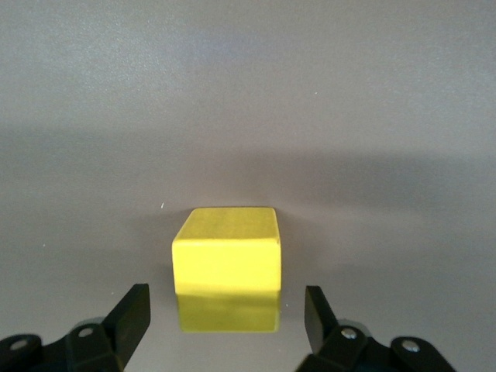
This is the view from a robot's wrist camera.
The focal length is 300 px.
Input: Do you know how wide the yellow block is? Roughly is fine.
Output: 5 cm.
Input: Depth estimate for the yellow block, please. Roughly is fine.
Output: 14 cm.
